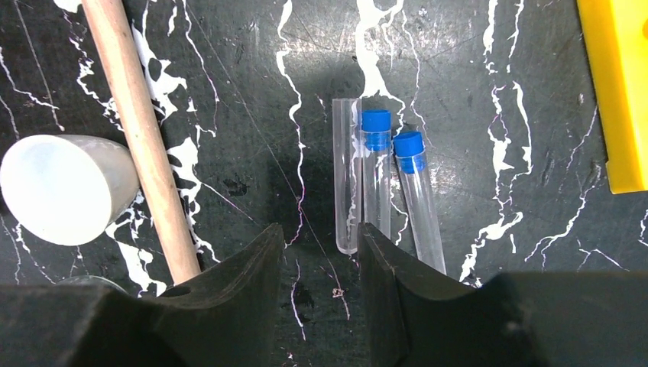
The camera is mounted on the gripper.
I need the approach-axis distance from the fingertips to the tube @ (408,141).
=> around 25mm
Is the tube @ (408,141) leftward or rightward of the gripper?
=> right
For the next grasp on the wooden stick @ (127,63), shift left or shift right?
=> left
